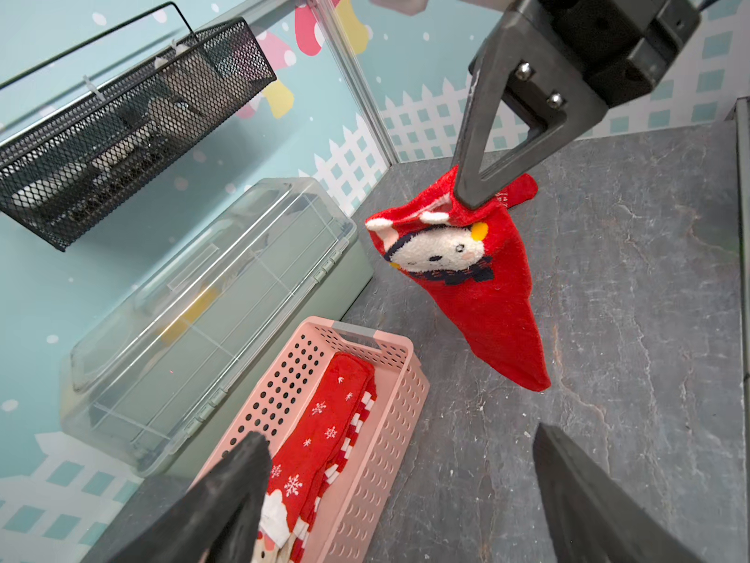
The pink perforated basket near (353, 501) sits 25.2 centimeters from the gripper's fingertips.
The Santa sock near (453, 247) sits 12.0 centimeters from the gripper's fingertips.
